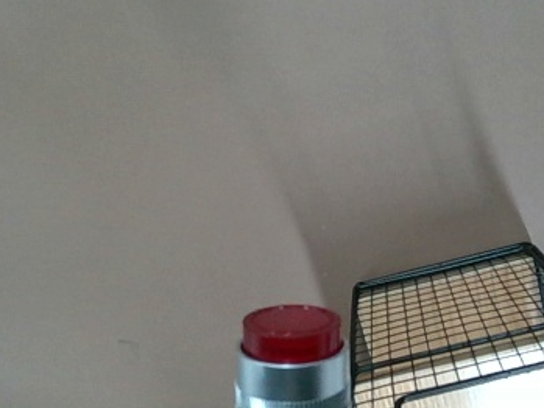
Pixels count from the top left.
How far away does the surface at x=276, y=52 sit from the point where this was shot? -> The camera is 495 mm from the surface at x=276, y=52.
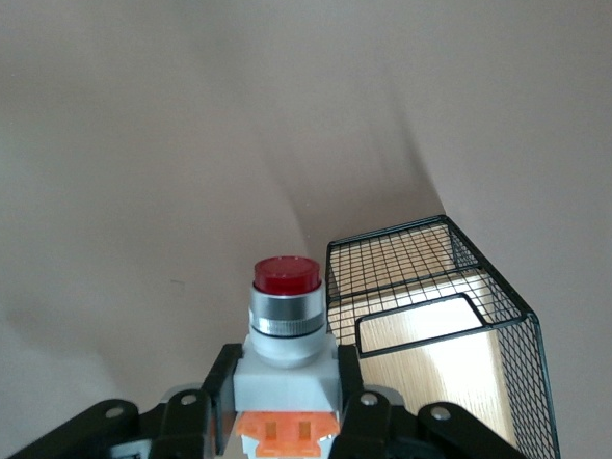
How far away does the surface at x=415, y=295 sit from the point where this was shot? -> The camera is 357 mm from the surface at x=415, y=295.
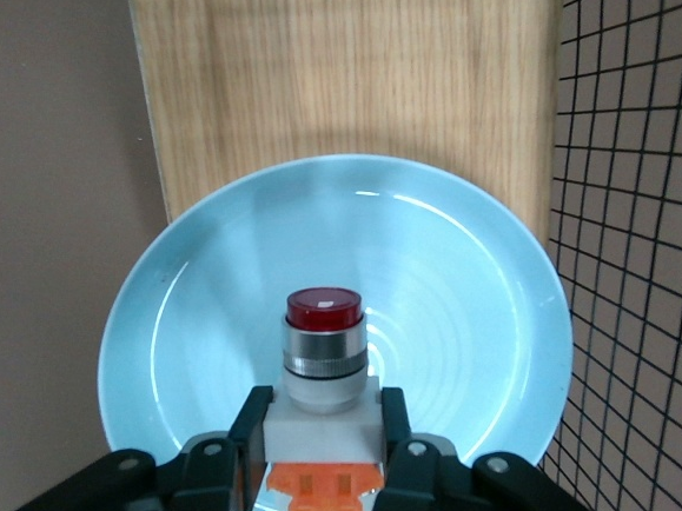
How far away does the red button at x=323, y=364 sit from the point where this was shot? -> The camera is 132 mm from the red button at x=323, y=364.
